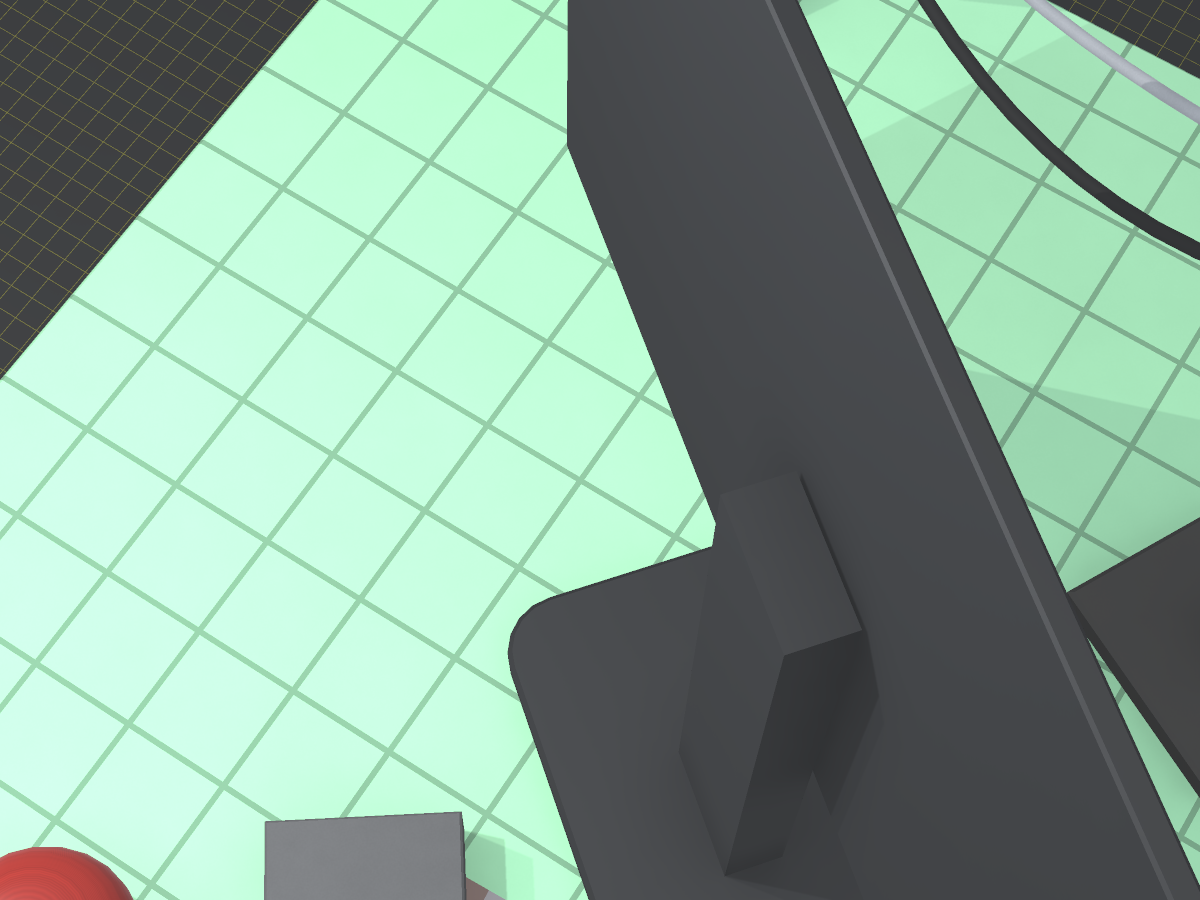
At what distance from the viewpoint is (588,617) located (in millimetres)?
977

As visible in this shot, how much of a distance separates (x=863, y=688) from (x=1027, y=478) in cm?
32.5

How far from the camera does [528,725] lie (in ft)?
3.17

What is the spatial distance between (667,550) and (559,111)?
22.9 centimetres

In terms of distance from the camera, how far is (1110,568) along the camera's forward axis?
0.99 m

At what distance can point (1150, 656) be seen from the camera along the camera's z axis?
0.97 meters

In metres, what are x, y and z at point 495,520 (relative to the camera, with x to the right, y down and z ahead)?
(-0.046, 0.031, 1.006)

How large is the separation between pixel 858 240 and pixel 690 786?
0.42 m

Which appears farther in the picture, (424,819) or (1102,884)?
(424,819)

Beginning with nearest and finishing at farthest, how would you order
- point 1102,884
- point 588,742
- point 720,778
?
point 1102,884 → point 720,778 → point 588,742

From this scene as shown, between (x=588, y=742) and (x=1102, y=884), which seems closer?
(x=1102, y=884)

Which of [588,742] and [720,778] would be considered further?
[588,742]

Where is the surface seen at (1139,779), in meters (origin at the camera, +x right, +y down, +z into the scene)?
(0.119, 0.073, 0.511)

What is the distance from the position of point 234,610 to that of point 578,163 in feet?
0.80

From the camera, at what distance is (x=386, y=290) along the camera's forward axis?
1.05 metres

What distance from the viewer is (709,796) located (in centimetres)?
90.9

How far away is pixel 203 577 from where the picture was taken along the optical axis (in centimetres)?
99.3

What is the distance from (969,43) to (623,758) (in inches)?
15.70

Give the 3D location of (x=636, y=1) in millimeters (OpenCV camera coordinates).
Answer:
(12, -144, 739)

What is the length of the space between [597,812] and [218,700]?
16.7cm

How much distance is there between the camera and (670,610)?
97.9 centimetres

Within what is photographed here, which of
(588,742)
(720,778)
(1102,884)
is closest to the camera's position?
(1102,884)

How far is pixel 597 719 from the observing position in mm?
959
